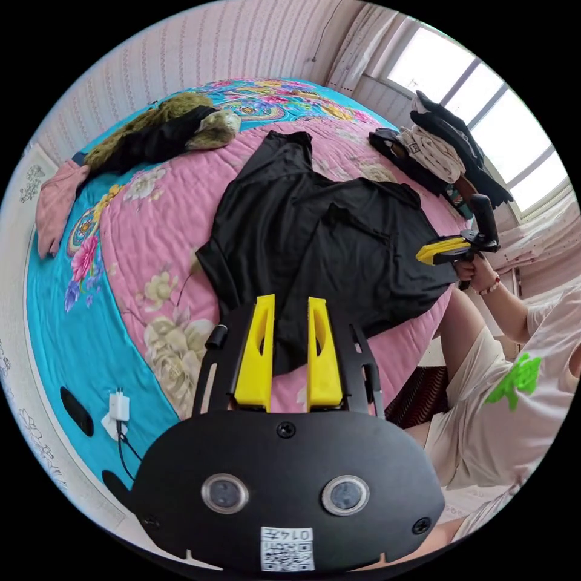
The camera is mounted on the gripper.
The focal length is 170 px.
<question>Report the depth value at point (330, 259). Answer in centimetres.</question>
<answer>32.8 centimetres</answer>
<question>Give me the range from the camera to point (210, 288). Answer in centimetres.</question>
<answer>27.8 centimetres</answer>
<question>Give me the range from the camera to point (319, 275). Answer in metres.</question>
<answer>0.314 metres</answer>
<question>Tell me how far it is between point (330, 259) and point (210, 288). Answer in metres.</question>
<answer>0.232 metres</answer>
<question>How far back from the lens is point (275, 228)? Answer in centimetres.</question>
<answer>31.8 centimetres</answer>
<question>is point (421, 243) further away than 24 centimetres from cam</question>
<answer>yes</answer>
